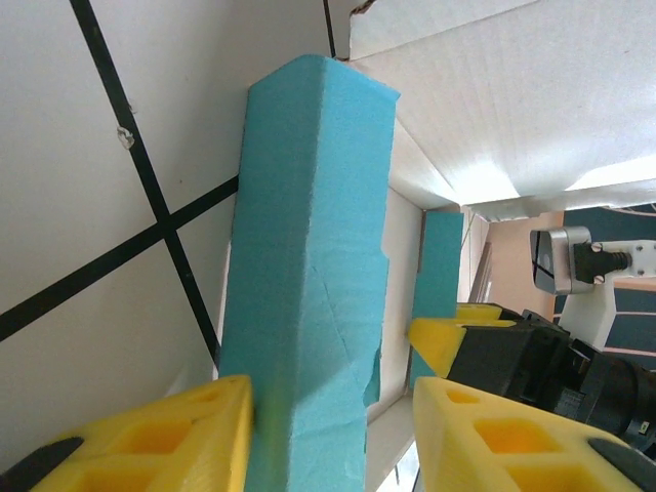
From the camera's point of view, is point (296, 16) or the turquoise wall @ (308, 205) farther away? point (296, 16)
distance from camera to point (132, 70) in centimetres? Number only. 8.3
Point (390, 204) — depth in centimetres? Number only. 22.8
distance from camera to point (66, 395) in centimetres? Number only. 7.5
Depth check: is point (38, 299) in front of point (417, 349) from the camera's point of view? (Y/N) Y
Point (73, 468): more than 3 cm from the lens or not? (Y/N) Y
